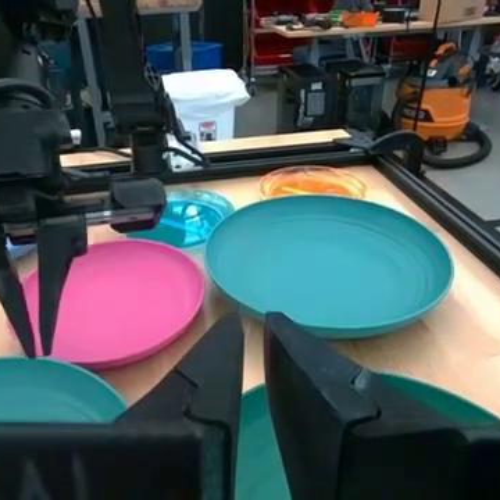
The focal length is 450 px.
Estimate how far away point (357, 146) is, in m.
0.741
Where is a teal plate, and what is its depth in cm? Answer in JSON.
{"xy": [11, 389], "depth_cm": 35.6}
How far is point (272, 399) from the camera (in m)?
0.095
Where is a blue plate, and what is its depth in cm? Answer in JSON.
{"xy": [325, 259], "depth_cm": 50.8}
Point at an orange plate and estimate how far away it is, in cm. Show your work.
Pixel: (292, 181)
Endpoints: (260, 182), (363, 182)
Apparent span = 363 - 260 = 103 px
Actual span: about 14.8 cm
Distance = focal length * actual span / apparent span = 450 * 14.8 / 103 = 64.7 cm
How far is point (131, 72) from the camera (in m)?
0.597
